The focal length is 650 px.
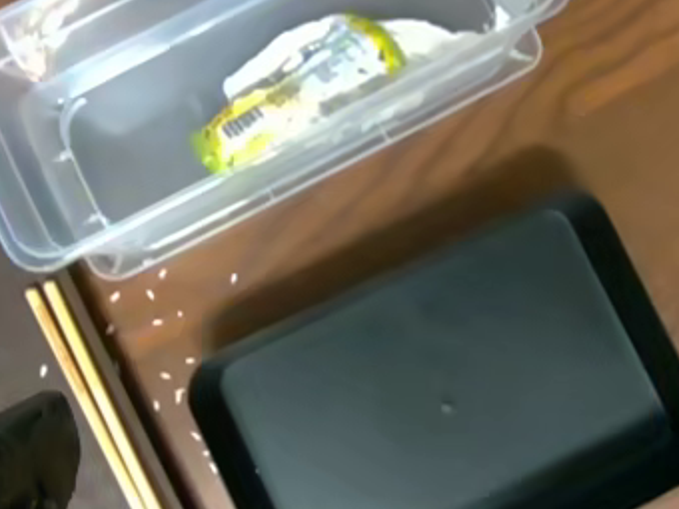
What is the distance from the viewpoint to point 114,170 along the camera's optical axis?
16.83 inches

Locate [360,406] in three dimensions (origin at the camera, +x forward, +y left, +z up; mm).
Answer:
(412, -14, -94)

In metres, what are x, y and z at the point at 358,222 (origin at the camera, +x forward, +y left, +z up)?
(0.420, -0.013, 0.021)

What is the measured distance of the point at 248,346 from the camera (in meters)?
0.405

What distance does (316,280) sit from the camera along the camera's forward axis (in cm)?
42.0

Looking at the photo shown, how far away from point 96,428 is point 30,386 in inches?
1.97

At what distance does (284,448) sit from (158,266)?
0.457 feet

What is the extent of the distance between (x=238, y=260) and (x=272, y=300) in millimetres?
34

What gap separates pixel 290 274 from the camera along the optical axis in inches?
16.55

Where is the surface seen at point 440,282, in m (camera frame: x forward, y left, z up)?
(0.412, -0.065, -0.017)

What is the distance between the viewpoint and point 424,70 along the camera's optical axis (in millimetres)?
328

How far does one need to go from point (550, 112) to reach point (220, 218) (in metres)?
0.227

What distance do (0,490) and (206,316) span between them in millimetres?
341

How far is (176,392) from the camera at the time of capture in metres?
0.420

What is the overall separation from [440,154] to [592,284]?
0.129m

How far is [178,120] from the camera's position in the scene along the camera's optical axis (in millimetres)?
427

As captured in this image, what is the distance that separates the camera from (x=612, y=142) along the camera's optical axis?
0.415m

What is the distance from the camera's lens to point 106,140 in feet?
1.405
